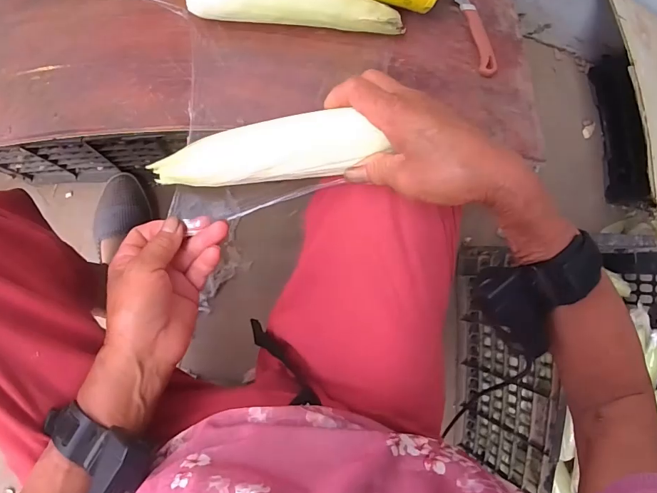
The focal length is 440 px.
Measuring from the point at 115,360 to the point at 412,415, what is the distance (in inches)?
10.07

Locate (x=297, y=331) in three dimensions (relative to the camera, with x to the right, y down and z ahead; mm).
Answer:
(-29, 80, 408)

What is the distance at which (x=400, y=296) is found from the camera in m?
0.358

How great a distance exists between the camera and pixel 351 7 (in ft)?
1.240

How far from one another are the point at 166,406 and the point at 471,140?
12.60 inches

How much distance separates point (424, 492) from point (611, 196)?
3.166 ft

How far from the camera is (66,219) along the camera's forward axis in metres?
0.582

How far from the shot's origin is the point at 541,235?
25.7 centimetres

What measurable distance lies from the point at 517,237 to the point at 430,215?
0.086m

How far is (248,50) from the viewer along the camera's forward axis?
0.383 m

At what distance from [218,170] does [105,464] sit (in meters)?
0.223

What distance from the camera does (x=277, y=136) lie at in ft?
1.050

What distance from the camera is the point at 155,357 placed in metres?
0.281

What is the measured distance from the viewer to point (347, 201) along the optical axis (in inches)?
14.23

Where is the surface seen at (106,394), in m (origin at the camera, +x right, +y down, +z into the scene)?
(-0.151, 0.100, 0.261)

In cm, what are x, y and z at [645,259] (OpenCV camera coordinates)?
(60.2, -0.6, 66.9)

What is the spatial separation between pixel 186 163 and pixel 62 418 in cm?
21.2

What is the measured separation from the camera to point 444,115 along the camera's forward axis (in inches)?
10.38
